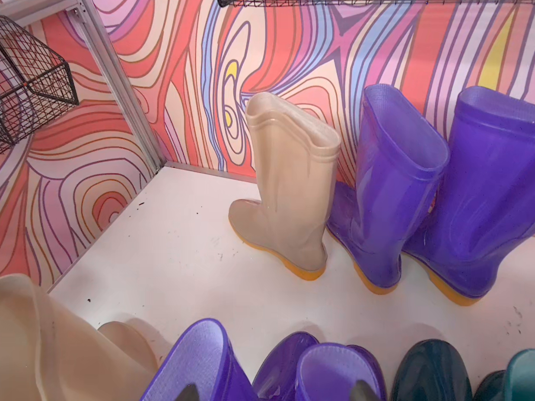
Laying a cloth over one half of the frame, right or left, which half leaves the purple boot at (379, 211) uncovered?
left

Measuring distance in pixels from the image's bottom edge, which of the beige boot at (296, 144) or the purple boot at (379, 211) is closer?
the purple boot

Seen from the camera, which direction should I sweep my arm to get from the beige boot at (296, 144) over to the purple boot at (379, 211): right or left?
right

